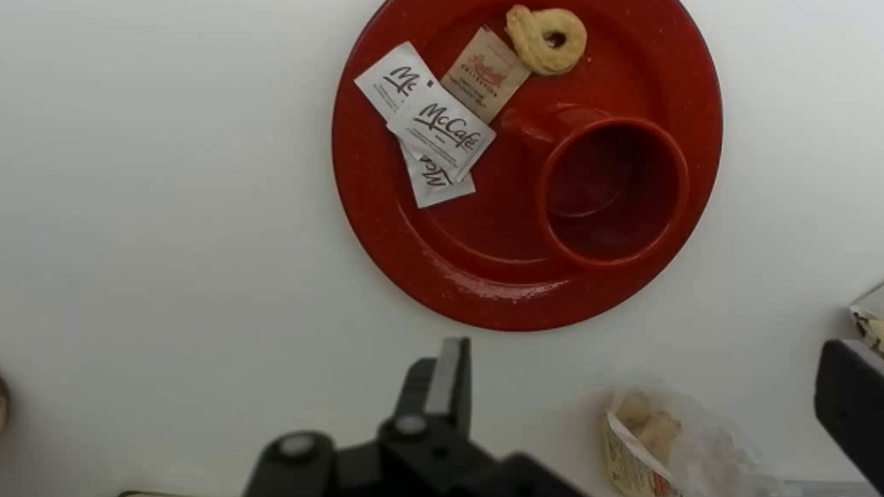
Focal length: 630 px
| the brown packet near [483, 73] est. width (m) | 0.04 |
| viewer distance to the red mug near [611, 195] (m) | 0.45 |
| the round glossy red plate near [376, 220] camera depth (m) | 0.42 |
